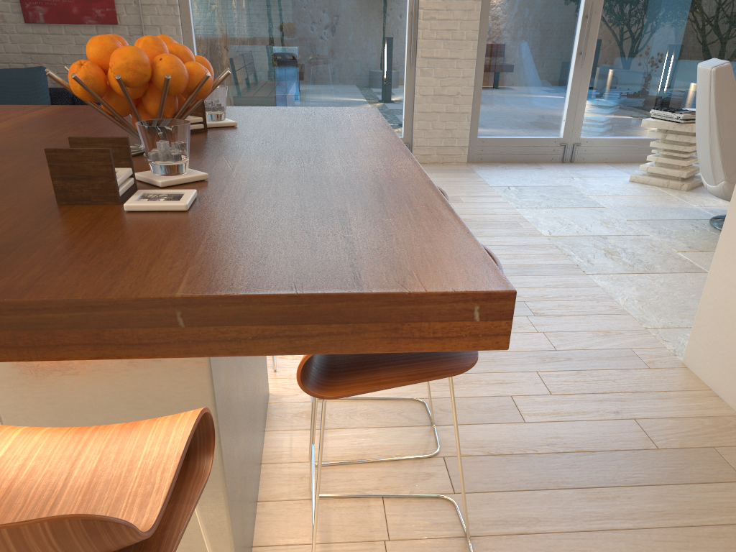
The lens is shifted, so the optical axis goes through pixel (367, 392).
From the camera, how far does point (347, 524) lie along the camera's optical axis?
169cm

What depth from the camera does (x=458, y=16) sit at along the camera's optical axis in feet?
17.7

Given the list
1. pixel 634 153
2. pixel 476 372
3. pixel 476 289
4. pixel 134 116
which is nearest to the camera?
pixel 476 289

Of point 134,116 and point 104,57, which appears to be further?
point 134,116

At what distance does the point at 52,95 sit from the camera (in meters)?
5.08

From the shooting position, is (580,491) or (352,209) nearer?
(352,209)

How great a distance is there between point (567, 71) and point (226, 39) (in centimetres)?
309

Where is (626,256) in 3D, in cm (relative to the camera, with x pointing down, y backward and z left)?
(-80, -367, -151)

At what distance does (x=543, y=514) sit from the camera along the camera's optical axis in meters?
1.74

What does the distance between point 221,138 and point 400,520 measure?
108 centimetres

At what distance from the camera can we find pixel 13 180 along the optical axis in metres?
1.11

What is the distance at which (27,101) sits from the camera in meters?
4.93

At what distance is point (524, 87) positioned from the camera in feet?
19.1

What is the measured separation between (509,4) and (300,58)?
1882 mm

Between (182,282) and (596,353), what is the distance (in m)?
2.22

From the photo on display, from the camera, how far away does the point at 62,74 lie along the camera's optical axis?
5.39 meters

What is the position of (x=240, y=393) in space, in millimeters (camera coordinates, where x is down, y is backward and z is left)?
(2, -1455, 296)

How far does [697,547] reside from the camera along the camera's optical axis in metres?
1.63

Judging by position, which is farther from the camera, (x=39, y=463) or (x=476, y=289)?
(x=39, y=463)

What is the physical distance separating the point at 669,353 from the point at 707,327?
259mm

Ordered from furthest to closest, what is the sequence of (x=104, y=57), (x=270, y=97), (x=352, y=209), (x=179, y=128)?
(x=270, y=97), (x=104, y=57), (x=179, y=128), (x=352, y=209)

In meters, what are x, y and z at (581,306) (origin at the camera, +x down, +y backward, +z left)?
(-0.42, -3.02, -1.03)

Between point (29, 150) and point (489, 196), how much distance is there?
4.06 meters
